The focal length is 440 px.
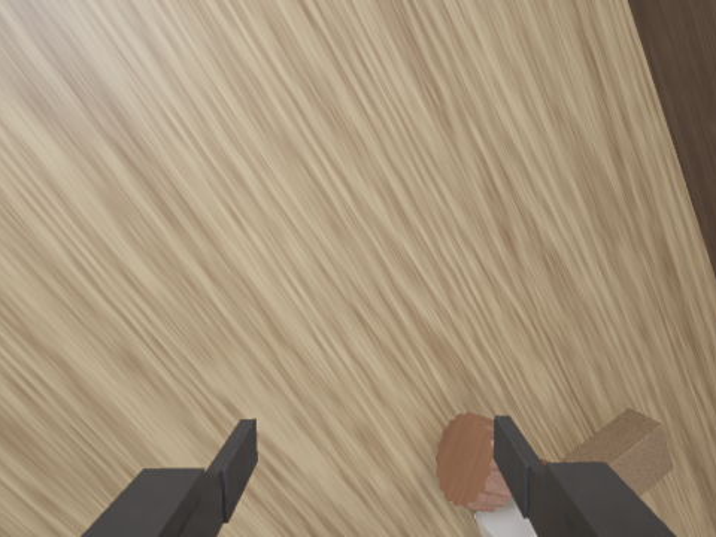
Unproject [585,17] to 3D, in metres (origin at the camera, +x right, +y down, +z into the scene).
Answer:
(0.133, -0.146, 0.251)

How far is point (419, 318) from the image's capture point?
24.5 cm

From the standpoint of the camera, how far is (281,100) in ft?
0.680

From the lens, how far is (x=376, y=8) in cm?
21.5

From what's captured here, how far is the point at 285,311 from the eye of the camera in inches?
8.71

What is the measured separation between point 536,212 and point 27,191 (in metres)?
0.249

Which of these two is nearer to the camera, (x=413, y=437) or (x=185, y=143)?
(x=185, y=143)

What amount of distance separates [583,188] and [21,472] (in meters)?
0.322

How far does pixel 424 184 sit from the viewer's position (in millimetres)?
235

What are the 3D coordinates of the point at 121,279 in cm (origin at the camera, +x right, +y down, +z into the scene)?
(-10.2, 0.5, 19.7)

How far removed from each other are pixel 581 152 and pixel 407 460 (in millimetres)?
211

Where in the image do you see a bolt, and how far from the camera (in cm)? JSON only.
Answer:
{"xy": [470, 464], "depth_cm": 22.9}

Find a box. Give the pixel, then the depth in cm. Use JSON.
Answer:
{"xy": [628, 451], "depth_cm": 27.5}

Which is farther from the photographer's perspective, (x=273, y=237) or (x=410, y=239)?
(x=410, y=239)

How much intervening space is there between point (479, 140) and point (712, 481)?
347 mm

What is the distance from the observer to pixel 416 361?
248mm

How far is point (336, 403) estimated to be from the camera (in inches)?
9.30

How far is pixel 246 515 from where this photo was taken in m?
0.229
